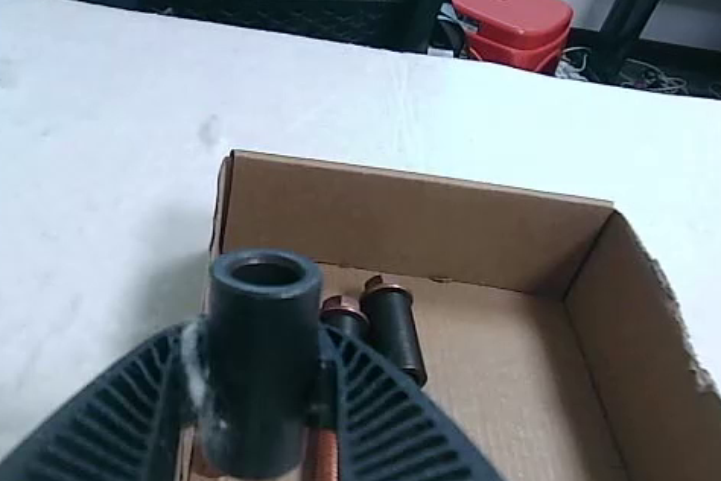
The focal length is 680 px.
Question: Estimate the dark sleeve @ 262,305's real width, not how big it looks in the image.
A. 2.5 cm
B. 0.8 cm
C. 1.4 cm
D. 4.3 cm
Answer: A.

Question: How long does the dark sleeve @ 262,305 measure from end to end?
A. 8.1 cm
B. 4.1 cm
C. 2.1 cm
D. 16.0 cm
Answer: B.

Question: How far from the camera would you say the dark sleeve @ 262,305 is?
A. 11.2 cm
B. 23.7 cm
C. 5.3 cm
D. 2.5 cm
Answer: A.

